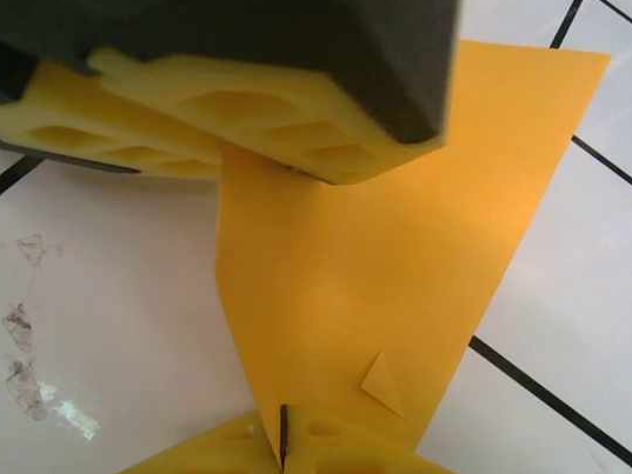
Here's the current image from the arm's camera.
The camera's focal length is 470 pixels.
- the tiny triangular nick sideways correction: Right by 24 millimetres.
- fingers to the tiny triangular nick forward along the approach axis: 18 millimetres.
